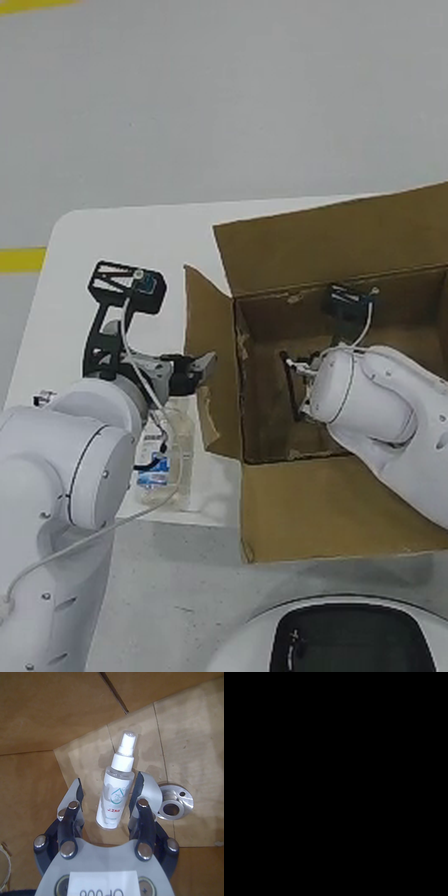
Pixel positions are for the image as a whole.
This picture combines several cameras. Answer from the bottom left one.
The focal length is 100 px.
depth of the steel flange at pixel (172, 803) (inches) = 5.2
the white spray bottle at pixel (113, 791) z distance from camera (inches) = 4.7
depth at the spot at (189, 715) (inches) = 4.2
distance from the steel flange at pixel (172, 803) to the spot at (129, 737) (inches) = 3.9
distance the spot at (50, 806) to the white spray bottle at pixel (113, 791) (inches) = 4.5
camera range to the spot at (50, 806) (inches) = 6.3
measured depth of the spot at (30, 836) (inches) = 5.0
